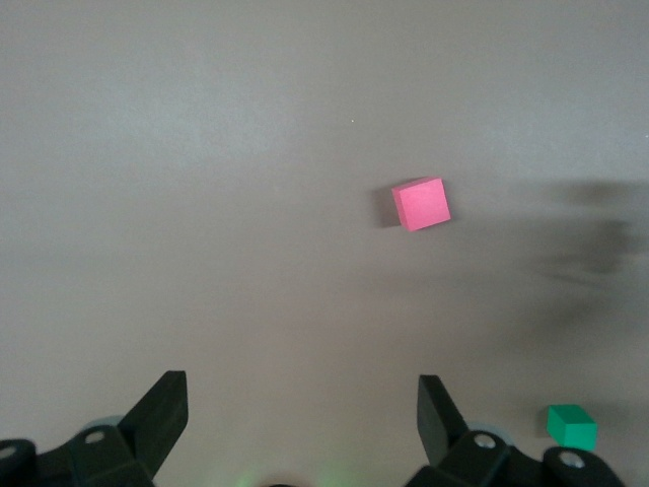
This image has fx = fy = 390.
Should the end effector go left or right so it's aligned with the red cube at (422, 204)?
right

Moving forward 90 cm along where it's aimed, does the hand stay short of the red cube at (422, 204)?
no

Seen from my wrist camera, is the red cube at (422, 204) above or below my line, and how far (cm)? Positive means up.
8.8

